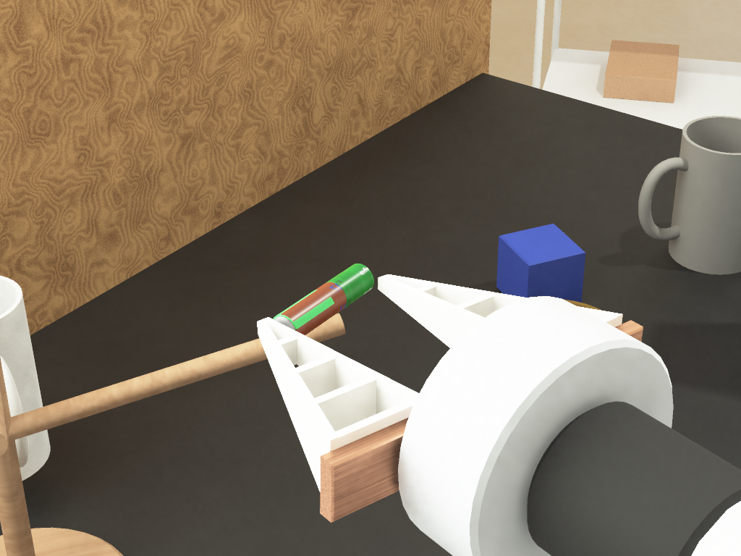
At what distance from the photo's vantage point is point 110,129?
105.4 centimetres

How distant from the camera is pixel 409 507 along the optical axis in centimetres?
38.8

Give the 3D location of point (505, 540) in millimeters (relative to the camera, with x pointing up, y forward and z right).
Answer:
(-70, 374, 36)

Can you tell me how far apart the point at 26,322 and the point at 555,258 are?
405 millimetres

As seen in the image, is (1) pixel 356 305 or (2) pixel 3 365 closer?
(2) pixel 3 365

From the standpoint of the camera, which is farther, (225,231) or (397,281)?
(225,231)

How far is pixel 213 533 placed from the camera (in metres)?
0.867

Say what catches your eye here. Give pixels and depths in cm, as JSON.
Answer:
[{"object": "mug", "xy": [702, 197], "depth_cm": 109.4}]

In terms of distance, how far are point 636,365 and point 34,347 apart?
2.409 ft

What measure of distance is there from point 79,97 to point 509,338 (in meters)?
0.706

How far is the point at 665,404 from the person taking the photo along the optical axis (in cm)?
39.8

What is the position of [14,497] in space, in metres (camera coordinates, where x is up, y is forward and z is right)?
(-0.118, 0.757, -0.192)

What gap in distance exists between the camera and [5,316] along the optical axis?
818 millimetres

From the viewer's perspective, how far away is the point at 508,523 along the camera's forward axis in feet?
1.221

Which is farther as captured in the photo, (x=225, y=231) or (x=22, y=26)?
(x=225, y=231)

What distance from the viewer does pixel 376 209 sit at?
3.996ft

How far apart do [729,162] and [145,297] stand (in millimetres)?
461

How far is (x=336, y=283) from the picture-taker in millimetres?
465
